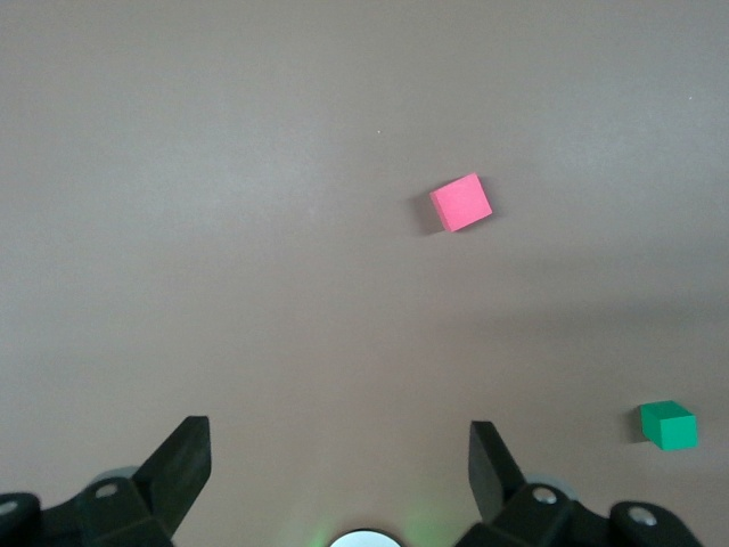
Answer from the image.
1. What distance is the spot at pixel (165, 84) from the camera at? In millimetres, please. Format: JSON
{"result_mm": 636}
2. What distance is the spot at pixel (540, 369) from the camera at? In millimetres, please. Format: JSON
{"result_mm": 676}
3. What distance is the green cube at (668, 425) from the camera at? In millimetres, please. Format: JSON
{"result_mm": 630}
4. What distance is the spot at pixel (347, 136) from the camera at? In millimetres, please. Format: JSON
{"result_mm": 636}
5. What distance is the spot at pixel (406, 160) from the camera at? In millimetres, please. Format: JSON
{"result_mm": 637}
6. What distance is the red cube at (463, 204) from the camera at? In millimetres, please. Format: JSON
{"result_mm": 589}
